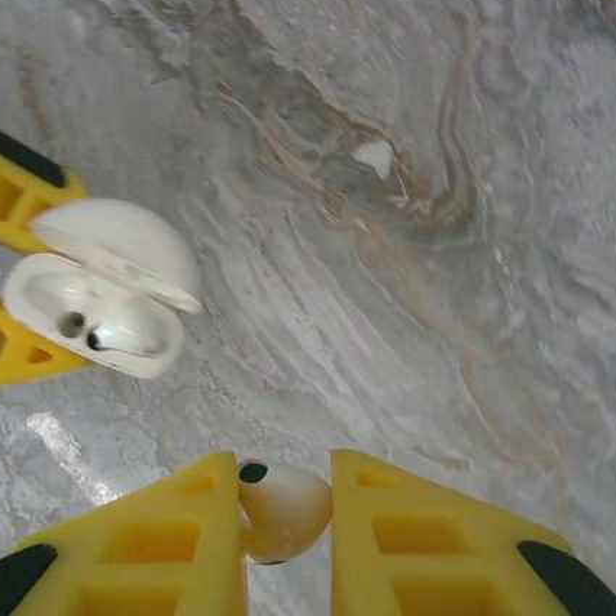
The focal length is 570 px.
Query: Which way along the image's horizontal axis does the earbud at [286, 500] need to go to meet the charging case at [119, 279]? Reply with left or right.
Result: left
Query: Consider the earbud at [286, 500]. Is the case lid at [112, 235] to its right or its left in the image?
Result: left
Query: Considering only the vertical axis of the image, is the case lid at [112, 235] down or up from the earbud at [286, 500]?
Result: up
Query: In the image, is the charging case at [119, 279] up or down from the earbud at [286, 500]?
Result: up
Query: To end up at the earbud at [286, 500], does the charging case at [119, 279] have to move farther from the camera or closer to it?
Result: closer
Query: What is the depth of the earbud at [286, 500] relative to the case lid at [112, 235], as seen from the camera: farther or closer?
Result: closer
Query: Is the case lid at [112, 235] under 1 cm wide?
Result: no
